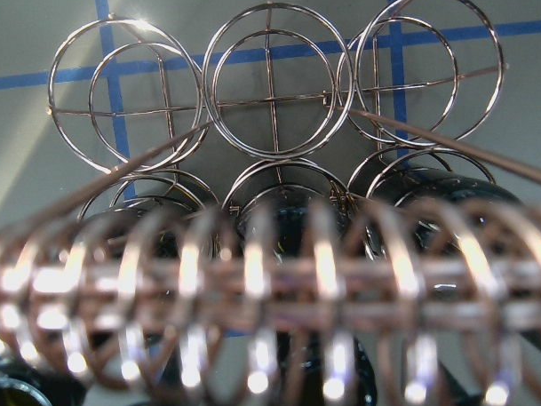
Pixel (516, 149) appears at a camera distance of 0.350 m.
Measured in 3D, the distance from pixel (171, 274) to pixel (264, 338) is 0.032 m.
distance from pixel (516, 149) to pixel (202, 8) is roughly 0.288 m
Of the two, pixel (264, 338) and pixel (202, 8), the farther is pixel (202, 8).
